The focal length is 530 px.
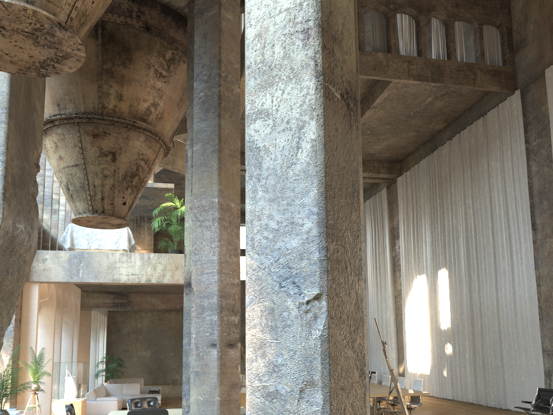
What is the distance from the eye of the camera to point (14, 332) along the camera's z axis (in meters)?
10.9

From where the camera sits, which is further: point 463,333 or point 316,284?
point 463,333

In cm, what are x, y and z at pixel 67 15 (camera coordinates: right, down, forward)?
(-125, -113, 332)

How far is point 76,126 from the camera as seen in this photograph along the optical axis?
7.29m

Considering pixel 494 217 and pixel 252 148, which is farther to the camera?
pixel 494 217

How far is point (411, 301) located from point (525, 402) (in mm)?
8258

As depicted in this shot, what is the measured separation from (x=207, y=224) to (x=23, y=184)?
2.18 meters

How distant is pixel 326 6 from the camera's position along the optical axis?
1.98 m

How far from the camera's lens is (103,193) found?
24.6ft

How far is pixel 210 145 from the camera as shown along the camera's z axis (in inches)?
189

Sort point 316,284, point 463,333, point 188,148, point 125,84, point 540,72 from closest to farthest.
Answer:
point 316,284 → point 188,148 → point 125,84 → point 540,72 → point 463,333

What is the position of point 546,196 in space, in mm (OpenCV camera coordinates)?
(6864, -272, 13580)

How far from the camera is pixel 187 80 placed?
7085 millimetres

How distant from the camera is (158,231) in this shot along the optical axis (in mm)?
28222

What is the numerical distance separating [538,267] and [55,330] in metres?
13.0

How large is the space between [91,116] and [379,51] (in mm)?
9772

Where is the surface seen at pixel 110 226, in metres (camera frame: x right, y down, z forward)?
(-2.53, 0.29, 8.03)

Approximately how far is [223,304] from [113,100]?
405cm

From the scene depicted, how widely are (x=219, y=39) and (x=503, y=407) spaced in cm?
1322

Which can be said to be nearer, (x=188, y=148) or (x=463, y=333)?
(x=188, y=148)

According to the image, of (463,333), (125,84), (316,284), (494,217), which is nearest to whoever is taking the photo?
(316,284)

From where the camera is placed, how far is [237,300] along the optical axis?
181 inches

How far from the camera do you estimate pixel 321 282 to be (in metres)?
1.68
